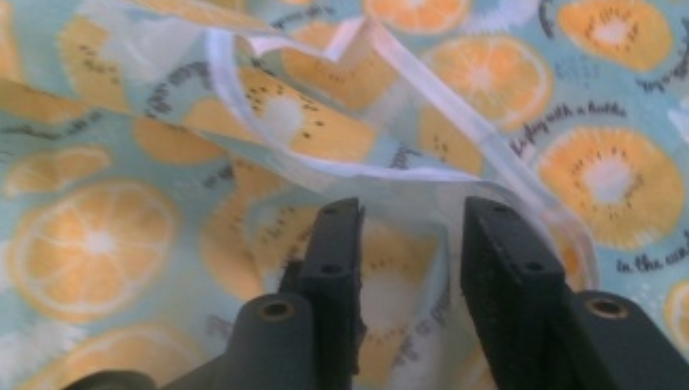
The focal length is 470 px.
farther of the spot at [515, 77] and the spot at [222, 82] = the spot at [515, 77]
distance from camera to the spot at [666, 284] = 13 centimetres
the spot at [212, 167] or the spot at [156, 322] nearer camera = the spot at [156, 322]
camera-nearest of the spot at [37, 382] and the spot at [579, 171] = the spot at [37, 382]
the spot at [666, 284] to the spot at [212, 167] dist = 15 centimetres
